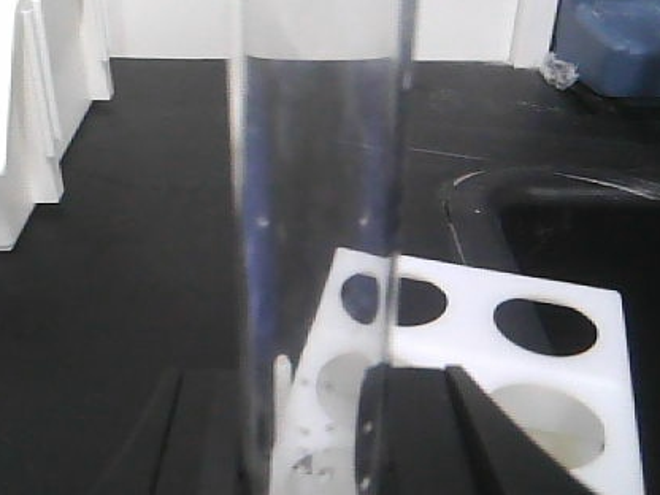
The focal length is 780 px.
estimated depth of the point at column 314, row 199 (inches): 3.5
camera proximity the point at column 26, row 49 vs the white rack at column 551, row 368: white rack at column 551, row 368
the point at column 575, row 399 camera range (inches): 6.4
